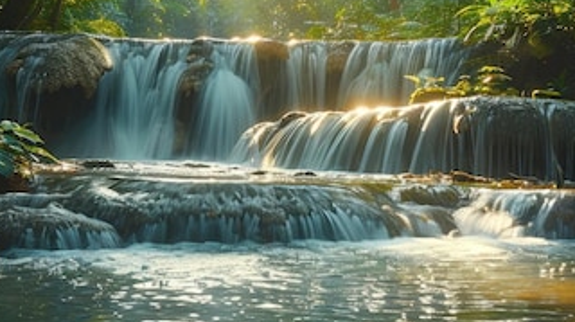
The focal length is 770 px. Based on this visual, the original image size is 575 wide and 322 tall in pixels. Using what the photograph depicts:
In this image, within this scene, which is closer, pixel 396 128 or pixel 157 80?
pixel 396 128

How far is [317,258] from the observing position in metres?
6.25

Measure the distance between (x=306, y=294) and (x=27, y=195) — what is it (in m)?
4.03

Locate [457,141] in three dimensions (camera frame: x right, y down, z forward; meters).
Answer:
(2.47, -0.28, 11.08)

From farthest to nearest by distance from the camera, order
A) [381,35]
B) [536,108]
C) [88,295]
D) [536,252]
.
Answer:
[381,35] > [536,108] > [536,252] > [88,295]

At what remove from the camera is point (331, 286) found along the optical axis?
16.2ft

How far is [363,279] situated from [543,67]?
11583mm

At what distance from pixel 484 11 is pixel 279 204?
997 centimetres

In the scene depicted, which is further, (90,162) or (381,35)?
(381,35)

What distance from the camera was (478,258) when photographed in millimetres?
6150

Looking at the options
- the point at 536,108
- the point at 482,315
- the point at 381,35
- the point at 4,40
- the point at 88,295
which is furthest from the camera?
the point at 381,35

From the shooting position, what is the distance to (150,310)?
4267 mm

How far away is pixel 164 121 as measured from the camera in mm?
17193

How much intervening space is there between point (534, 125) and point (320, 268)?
248 inches

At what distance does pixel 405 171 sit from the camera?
445 inches

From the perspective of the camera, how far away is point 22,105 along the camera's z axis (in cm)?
1584

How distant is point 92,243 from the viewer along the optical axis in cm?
687

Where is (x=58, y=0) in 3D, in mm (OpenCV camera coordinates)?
(-5395, -3814, 19044)

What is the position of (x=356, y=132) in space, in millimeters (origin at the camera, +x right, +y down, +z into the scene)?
(1088, -451, 12089)

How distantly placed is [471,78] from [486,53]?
2.56 feet

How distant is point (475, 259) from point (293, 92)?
12.3 meters

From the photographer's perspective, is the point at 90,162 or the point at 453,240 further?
the point at 90,162

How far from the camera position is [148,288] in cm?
495
